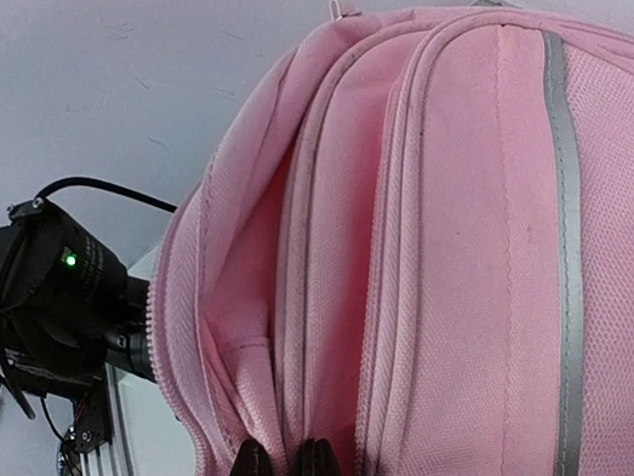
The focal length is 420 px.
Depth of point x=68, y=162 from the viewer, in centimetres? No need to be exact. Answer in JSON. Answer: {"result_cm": 48}
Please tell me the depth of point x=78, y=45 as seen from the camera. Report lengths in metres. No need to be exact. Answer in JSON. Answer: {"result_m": 0.39}
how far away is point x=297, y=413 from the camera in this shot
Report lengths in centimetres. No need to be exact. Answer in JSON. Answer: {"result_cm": 10}
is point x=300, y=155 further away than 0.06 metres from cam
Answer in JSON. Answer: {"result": true}
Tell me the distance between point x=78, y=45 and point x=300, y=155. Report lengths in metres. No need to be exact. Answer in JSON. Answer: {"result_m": 0.41}
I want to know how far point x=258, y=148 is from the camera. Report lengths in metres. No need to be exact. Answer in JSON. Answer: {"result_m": 0.13}
